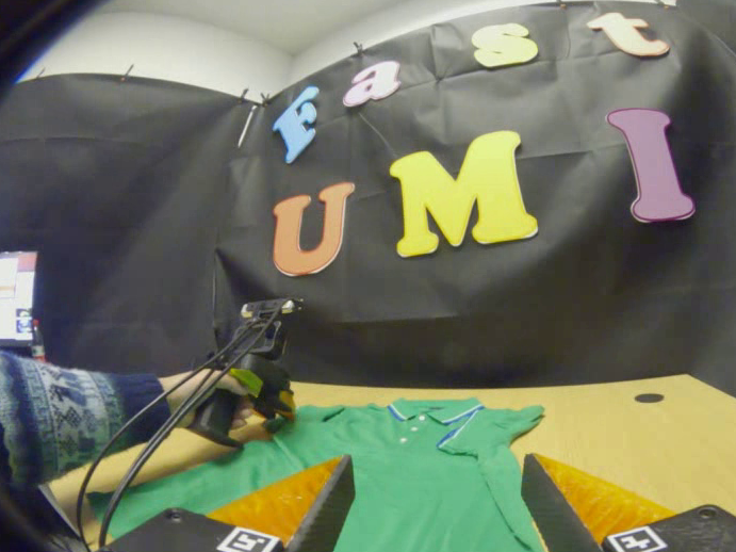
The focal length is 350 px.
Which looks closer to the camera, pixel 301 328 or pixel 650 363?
pixel 650 363

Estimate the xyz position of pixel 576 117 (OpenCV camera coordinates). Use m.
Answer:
(0.466, -0.456, 0.626)

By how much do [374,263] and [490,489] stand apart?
0.696 meters

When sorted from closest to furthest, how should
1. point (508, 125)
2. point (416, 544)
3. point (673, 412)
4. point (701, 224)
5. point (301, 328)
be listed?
point (416, 544), point (673, 412), point (701, 224), point (508, 125), point (301, 328)

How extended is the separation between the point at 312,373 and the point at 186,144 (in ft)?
3.701

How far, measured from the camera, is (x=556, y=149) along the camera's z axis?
2.139 ft

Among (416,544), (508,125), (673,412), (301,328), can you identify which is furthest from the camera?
(301,328)

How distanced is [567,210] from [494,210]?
0.545 ft

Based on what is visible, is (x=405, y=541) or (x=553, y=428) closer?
(x=405, y=541)

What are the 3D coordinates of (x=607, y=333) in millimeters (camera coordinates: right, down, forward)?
(499, 127, 578)

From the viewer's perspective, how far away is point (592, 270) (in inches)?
23.61

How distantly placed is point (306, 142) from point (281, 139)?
159 millimetres

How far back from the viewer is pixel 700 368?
438 mm

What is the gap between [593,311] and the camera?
59.7 cm

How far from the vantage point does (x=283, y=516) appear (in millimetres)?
87

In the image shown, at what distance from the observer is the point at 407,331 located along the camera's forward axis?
825 mm

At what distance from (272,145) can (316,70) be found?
0.549m

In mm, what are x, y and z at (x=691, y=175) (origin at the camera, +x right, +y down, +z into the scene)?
(661, -284, 450)

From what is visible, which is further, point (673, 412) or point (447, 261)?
point (447, 261)

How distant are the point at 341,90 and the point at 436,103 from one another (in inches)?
17.64

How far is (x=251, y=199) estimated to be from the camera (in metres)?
1.185

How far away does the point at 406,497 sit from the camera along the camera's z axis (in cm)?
28.1

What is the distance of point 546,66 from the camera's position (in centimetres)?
67.9
